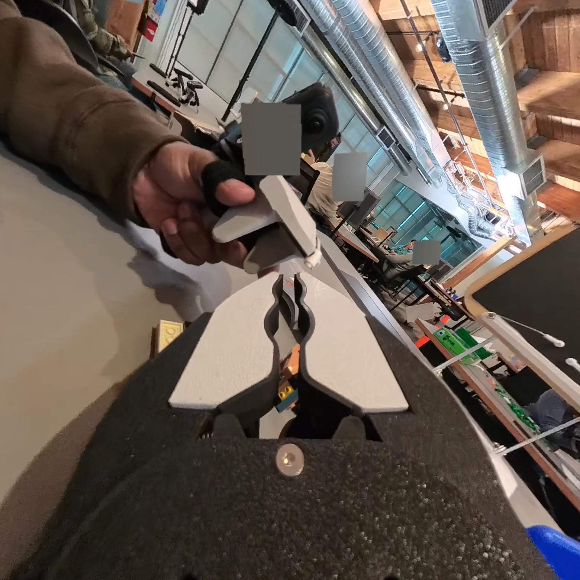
**Compared to the spot at <574, 1>, how much farther from the lens is the spot at <428, 137>? Use a full sentence.**
The offset in depth of the spot at <428, 137> relative to the spot at <574, 1> is 2.99 m.

**Tell me the depth offset from the spot at <246, 314> to the spot at <160, 214>. Use a full sentence.**
How much farther the spot at <160, 214> is than the spot at <246, 314> from the camera: 0.12 m.

**For this image, determine the depth of the spot at <106, 107>. Use a full sentence.**
Measured from the camera, the spot at <106, 107> is 0.21 m away.

**The spot at <302, 411> — depth? Use a full sentence.**
From the lens, the spot at <302, 411> is about 0.20 m away.

**Give the depth of the spot at <552, 552> relative to the camera. Use a full sentence.**
Along the camera's viewing axis, the spot at <552, 552> is 0.11 m out.

**How far is the spot at <160, 214> away from the spot at <302, 411>? Use a full sentence.**
The spot at <160, 214> and the spot at <302, 411> sit about 0.21 m from each other.

**distance from the spot at <552, 552> to the spot at <574, 1>? Use a full sentence.**
The 3D distance between the spot at <552, 552> and the spot at <574, 1> comes to 3.63 m.

